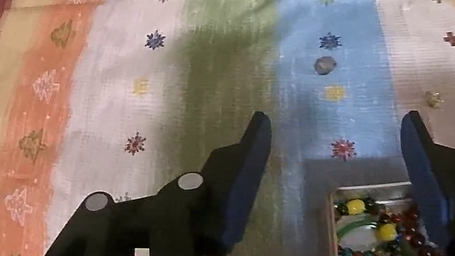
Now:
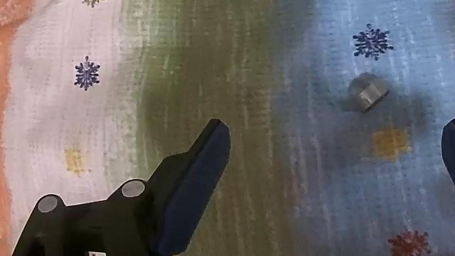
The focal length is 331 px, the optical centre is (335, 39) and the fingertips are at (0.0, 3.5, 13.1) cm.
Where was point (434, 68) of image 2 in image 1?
[363, 57]
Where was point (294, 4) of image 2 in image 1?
[289, 18]
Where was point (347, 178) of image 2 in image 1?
[310, 107]
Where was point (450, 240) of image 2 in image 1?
[368, 150]
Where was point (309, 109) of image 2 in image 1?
[292, 70]
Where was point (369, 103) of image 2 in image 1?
[325, 71]
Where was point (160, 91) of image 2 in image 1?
[207, 54]
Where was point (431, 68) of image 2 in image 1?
[361, 57]
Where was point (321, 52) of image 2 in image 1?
[301, 43]
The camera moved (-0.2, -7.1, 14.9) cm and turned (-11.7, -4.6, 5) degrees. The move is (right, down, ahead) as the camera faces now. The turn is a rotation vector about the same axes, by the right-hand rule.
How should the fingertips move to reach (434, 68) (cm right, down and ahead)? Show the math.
Match in image 1: (363, 57)
Lens distortion: small
Without the rotation = (363, 57) rotated by (11.7, 4.6, -5) degrees = (389, -15)
Shift in y = -15 − 68 = -83 px
Pixels from centre = -15 − 39 = -54 px
Depth = (focal length × move down − pixels from centre × move ahead) / shift = (331 × (-7.1) − (-54) × 14.9) / (-83) = (-2350.1 − (-804.6)) / (-83) = -1545.5 / (-83) = 18.6 cm
Right of the camera ≈ 5.8 cm
Down from the camera ≈ 1.7 cm
Offset = (right, down, depth) − fingertips = (5.8, 1.7, 18.6) − (0.0, 3.5, 13.1) = (5.8, -1.8, 5.5) cm
Between the fingers? no
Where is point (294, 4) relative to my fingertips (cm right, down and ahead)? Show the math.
Match in image 1: (289, 18)
Lens distortion: small
Without the rotation = (289, 18) rotated by (11.7, 4.6, -5) degrees = (310, -48)
Shift in y = -48 − 4 = -52 px
Pixels from centre = -48 − 39 = -87 px
Depth = (focal length × move down − pixels from centre × move ahead) / shift = (331 × (-7.1) − (-87) × 14.9) / (-52) = (-2350.1 − (-1296.3)) / (-52) = -1053.8 / (-52) = 20.3 cm
Right of the camera = (x − centre x) × depth / focal length = (294 − 335) × 20.3 / 331 = -2.5 cm
Down from the camera = (y − centre y) × depth / focal length = (4 − 39) × 20.3 / 331 = -2.1 cm
Offset = (right, down, depth) − fingertips = (-2.5, -2.1, 20.3) − (0.0, 3.5, 13.1) = (-2.5, -5.6, 7.2) cm
Between the fingers? no
